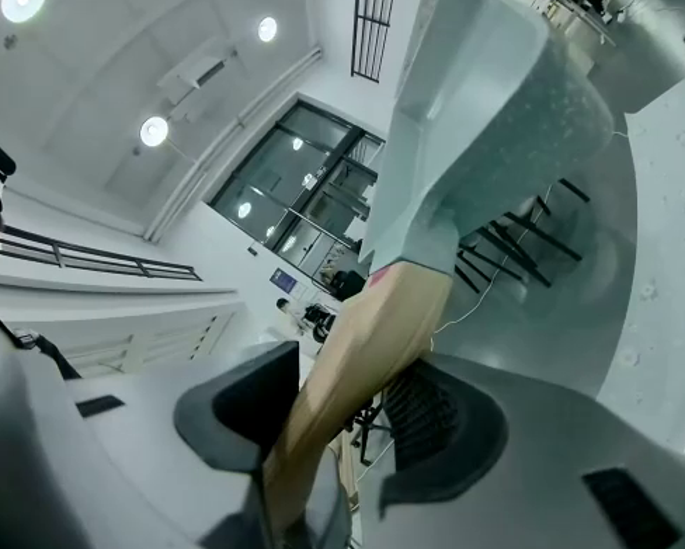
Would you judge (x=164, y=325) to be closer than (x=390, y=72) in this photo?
Yes

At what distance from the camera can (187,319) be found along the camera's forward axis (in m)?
2.47

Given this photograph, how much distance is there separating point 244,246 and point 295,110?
3884mm

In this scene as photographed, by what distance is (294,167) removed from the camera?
14.799 feet

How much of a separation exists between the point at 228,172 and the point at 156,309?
150.08 inches

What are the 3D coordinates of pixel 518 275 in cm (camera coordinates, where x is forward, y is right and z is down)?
(132.9, 131.0, 5.3)

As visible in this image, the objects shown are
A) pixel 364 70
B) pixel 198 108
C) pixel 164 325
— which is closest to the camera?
pixel 164 325

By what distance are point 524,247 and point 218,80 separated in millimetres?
5973

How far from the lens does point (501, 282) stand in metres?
1.54

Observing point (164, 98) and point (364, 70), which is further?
point (364, 70)

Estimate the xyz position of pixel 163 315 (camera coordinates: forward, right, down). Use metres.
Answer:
(1.934, -1.940, 0.510)

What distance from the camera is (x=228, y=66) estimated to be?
2948 mm

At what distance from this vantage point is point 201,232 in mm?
4060

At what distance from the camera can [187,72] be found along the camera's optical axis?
2219 millimetres

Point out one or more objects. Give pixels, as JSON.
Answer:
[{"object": "pan", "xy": [499, 110]}, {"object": "handle", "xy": [360, 361]}]

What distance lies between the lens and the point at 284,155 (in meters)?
4.53

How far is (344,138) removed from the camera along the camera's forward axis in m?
4.41

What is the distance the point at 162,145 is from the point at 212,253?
263.1 centimetres
